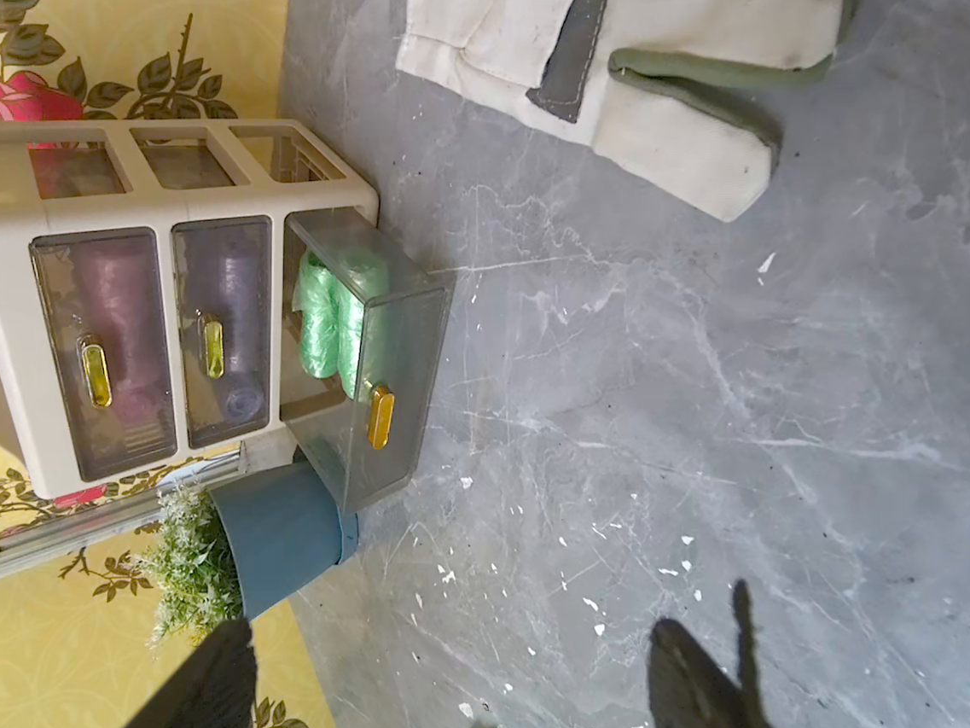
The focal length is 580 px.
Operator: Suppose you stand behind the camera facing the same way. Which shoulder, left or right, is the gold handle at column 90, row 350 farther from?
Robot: right
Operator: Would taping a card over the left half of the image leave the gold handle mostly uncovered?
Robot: no
